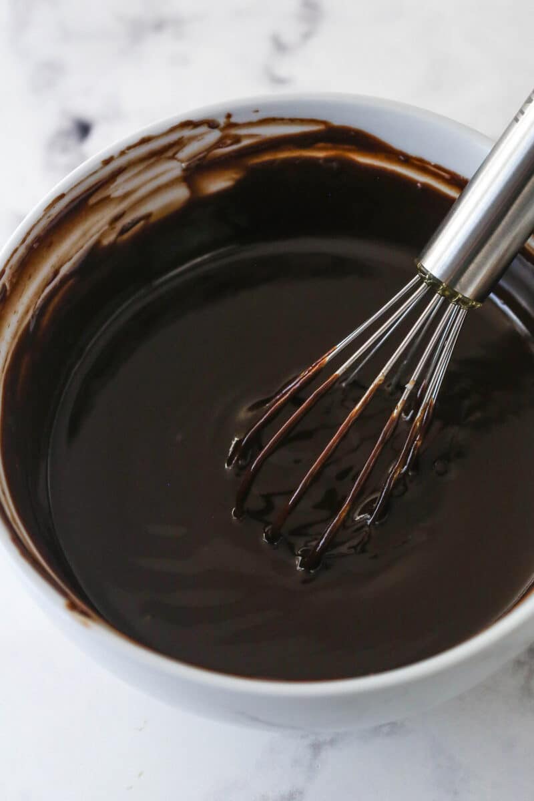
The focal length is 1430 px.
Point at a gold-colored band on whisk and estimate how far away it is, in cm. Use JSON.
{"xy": [446, 290], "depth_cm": 45.0}
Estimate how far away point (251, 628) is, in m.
0.445
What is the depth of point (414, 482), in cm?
46.9
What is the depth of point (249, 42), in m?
0.585
